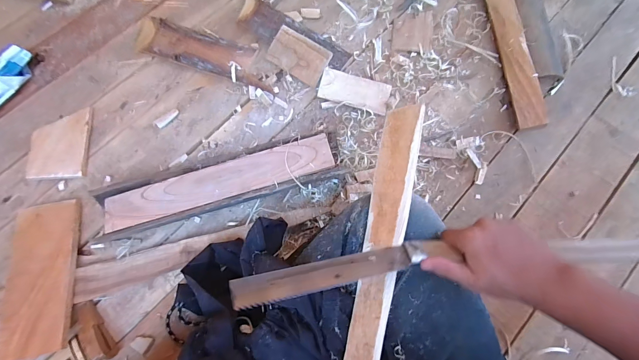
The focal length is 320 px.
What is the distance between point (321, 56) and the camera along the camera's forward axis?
0.613m

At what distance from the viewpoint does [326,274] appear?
0.311 meters

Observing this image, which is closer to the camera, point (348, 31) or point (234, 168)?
point (234, 168)

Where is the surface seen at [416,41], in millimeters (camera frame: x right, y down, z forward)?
(206, -294, 670)

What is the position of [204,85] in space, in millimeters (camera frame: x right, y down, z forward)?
(-232, -191, 639)

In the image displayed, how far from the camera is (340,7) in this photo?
2.277 feet

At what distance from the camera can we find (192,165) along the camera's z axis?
1.780 ft

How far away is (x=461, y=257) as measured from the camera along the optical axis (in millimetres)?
338

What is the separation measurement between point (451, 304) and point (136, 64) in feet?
2.312

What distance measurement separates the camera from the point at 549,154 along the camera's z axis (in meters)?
0.601

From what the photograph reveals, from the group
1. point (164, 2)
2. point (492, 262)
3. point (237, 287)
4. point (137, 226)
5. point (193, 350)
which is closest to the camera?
point (237, 287)

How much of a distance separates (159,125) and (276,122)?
222 millimetres

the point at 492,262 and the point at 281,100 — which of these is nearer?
the point at 492,262

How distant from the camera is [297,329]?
0.359m

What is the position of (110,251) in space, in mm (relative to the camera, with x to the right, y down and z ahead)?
(-362, 124, 548)

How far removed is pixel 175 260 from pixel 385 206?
370 mm

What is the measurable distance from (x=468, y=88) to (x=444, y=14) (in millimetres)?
188

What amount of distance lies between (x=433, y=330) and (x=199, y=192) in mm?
395

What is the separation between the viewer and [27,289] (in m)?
0.486

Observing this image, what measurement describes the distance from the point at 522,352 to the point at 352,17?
2.319ft

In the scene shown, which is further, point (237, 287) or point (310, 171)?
point (310, 171)

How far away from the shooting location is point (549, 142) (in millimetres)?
605

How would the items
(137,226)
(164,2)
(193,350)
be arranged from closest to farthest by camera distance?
(193,350), (137,226), (164,2)
